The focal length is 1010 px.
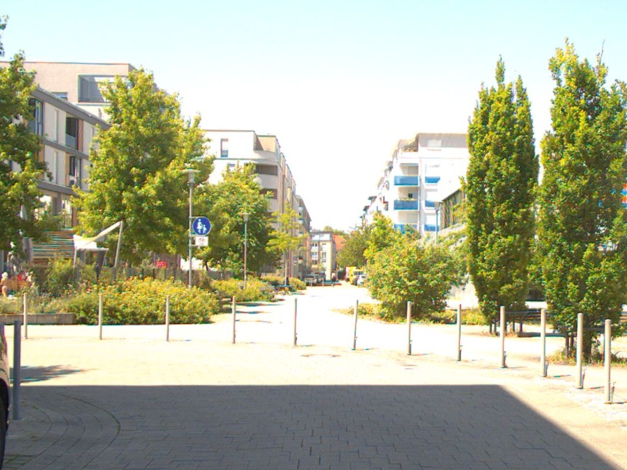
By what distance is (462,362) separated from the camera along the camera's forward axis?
17313mm

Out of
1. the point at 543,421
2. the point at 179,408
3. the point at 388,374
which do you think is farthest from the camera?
the point at 388,374

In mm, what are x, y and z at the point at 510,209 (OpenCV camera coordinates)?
(5093, -634, 25791)

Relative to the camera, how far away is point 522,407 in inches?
454

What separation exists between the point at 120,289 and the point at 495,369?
58.8ft

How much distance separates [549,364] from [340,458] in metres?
9.54

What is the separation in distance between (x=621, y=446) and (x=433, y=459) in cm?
209

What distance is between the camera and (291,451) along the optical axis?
8.53 metres

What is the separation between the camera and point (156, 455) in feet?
27.7

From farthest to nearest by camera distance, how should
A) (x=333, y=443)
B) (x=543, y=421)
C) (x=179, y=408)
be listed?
(x=179, y=408) > (x=543, y=421) > (x=333, y=443)

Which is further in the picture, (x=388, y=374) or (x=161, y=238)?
(x=161, y=238)

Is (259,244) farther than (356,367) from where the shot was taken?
Yes

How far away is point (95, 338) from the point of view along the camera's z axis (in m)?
23.4

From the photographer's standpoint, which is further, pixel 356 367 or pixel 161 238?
pixel 161 238

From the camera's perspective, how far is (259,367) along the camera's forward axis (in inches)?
659

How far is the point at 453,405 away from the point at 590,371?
15.6 ft

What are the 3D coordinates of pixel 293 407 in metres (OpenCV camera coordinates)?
(-0.22, 1.86, 11.36)

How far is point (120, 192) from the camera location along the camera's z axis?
3976 cm

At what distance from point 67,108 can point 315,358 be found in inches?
2454

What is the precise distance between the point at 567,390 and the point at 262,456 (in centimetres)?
608

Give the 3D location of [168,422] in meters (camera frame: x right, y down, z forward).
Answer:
(-1.51, 1.87, 10.67)

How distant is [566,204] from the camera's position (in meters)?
17.8

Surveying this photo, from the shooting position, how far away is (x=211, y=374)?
51.9 feet
